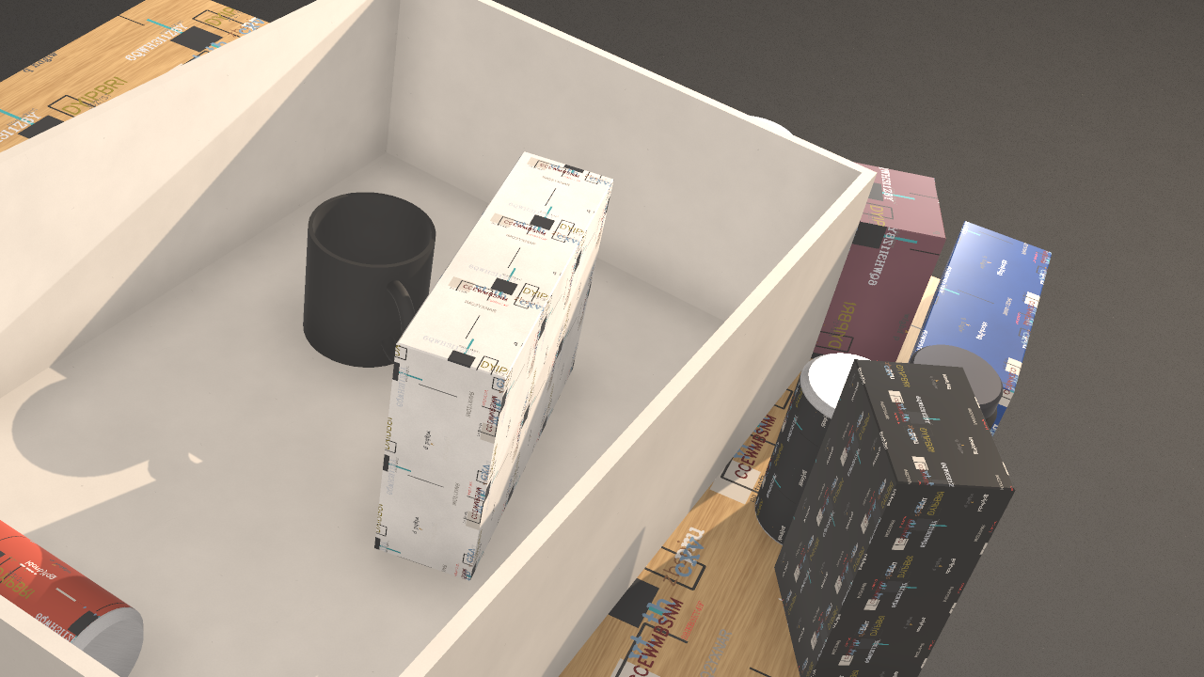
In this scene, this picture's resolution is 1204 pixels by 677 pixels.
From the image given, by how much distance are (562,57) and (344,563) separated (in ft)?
1.348

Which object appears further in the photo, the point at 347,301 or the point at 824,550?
the point at 347,301

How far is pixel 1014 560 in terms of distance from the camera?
6.729 feet

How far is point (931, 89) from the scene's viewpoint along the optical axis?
3149 mm

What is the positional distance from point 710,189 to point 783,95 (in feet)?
6.758

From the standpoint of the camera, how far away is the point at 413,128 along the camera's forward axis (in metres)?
1.134

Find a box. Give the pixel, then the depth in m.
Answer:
(885, 268), 0.998 m

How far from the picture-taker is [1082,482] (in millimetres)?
2211

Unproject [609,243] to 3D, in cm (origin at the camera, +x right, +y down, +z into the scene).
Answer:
(0.6, -7.4, 108.8)

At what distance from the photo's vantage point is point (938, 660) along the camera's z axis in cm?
188.1

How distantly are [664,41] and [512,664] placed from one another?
2.551 m

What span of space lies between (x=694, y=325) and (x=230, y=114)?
0.368 meters

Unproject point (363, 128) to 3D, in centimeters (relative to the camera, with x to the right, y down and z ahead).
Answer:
(-19.0, -16.7, 111.3)

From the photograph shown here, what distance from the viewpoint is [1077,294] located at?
8.587 feet

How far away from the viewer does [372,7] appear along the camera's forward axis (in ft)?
3.431

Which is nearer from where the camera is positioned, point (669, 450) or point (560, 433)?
point (669, 450)

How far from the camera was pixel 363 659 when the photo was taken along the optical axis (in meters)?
0.777

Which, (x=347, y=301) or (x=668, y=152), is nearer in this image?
(x=347, y=301)
